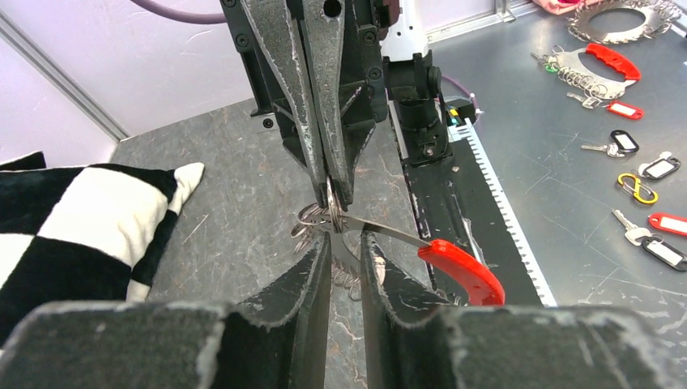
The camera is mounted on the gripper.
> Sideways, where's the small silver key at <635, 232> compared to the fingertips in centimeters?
right: 34.6
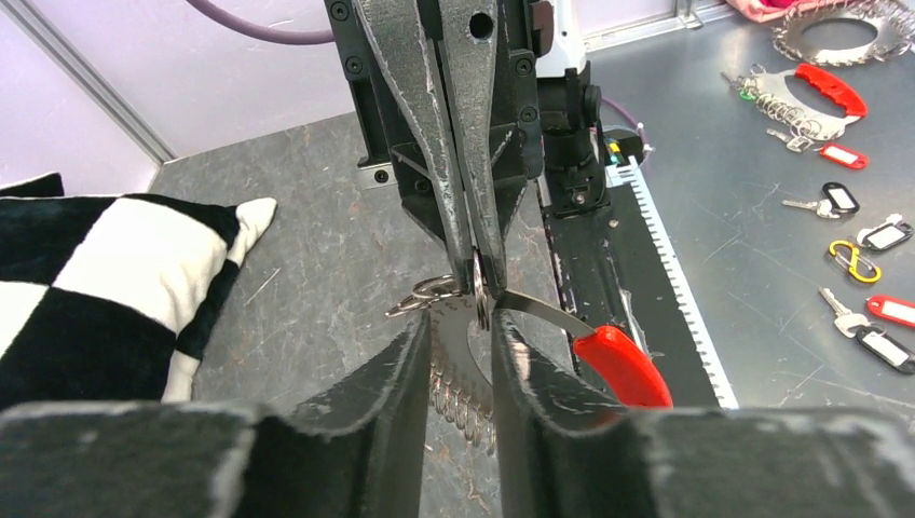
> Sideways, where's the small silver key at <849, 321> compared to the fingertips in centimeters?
right: 35.1
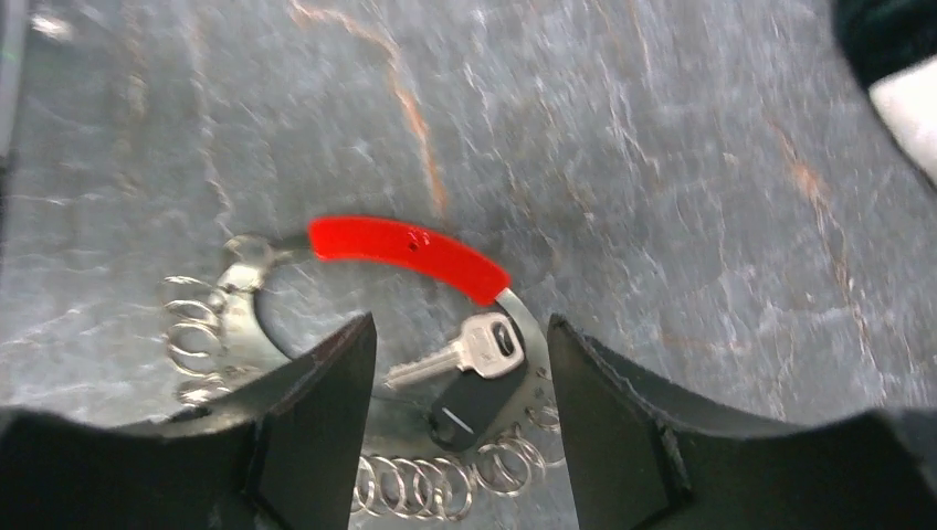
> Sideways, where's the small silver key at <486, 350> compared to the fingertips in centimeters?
right: 1.0
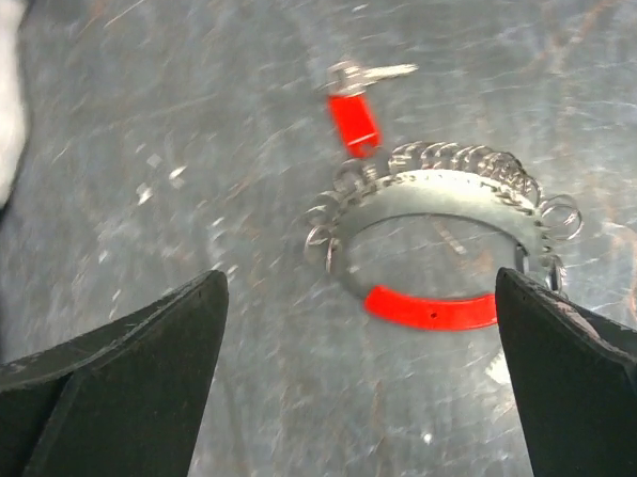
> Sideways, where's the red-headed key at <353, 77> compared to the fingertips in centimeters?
left: 0.4
